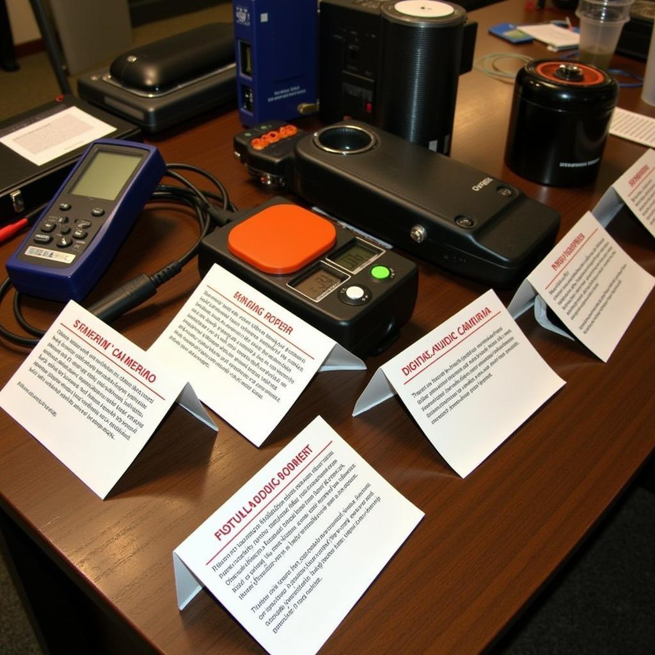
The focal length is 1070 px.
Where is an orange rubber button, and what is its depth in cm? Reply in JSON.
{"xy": [281, 238], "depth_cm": 88.9}
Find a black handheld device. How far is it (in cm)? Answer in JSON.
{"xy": [410, 199], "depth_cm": 95.0}
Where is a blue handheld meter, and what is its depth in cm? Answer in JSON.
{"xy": [86, 220], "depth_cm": 94.8}
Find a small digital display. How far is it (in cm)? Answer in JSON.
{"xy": [106, 174], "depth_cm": 99.0}
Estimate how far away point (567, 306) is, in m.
0.896
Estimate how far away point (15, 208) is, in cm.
100.9
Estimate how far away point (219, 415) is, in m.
0.833
